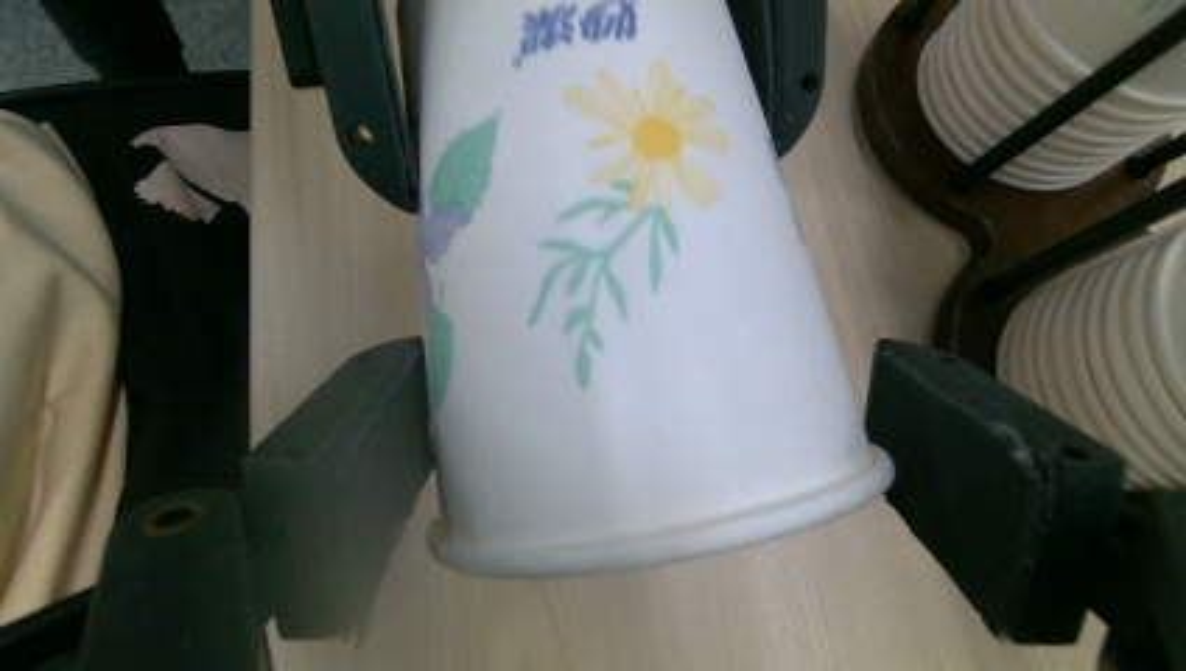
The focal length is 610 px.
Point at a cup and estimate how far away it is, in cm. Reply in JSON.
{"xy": [630, 280], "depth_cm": 6.6}
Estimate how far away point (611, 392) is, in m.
0.064
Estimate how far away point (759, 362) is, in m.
0.068
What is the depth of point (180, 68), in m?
0.407
